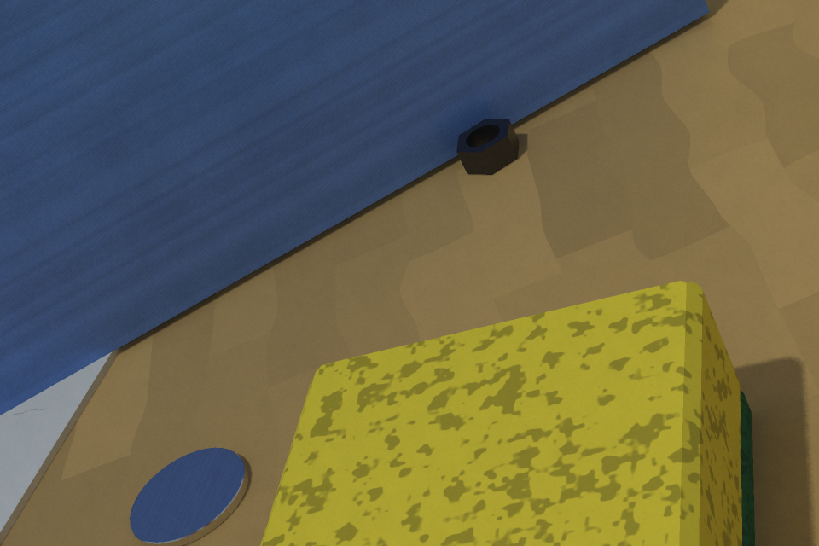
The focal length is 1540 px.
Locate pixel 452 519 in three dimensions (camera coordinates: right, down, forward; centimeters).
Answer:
(0.6, 3.6, 22.4)

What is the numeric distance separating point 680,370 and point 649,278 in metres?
0.075

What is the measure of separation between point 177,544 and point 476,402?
0.273 ft

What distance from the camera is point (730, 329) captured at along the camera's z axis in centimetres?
28.0

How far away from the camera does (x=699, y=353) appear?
23.3 centimetres

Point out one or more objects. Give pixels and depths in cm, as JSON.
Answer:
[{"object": "nut", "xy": [488, 147], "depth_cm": 35.6}]

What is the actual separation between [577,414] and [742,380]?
0.050 metres

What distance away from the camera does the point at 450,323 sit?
1.045 ft

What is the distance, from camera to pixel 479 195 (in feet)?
1.162

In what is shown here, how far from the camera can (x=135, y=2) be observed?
0.330m

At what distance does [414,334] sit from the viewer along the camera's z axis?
0.321 meters

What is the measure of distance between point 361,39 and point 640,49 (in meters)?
0.070

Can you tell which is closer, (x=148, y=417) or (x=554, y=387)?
(x=554, y=387)

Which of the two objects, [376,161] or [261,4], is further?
[376,161]

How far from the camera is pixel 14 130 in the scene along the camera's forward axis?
33.4 cm

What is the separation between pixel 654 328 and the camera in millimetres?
239

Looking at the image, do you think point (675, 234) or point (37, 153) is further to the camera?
point (37, 153)

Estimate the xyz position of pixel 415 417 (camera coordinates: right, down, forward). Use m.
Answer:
(0.001, 0.023, 0.247)
